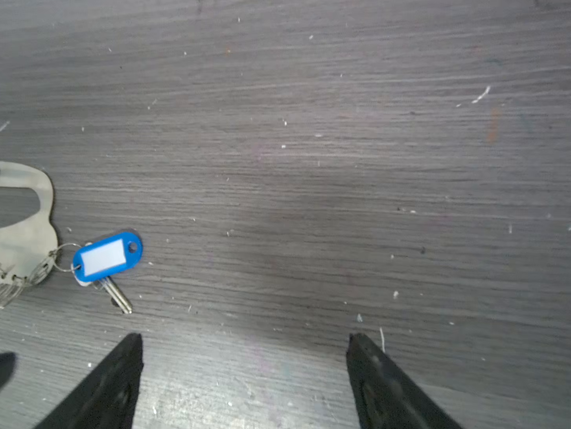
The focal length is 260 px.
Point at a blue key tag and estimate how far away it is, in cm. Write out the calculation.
Position in the image: (110, 255)
Edge pixels: (73, 268), (141, 245)
Apparent size = √((141 − 73)² + (268 − 245)²) = 72 px
Real size ≈ 4.8 cm
Depth = focal length × real size / apparent size = 260 × 4.8 / 72 = 17.3 cm
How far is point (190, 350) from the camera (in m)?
0.152
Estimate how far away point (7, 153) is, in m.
0.213
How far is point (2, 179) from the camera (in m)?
0.209
